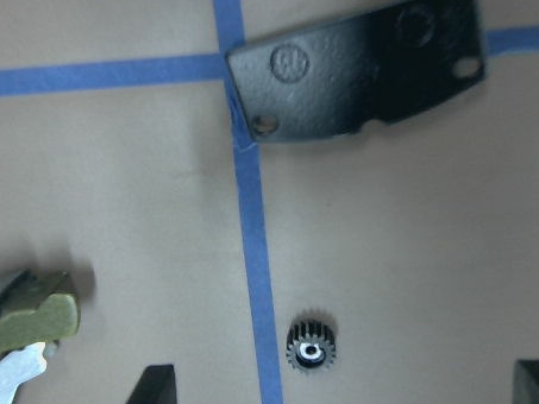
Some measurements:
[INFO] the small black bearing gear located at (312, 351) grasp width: 2 cm.
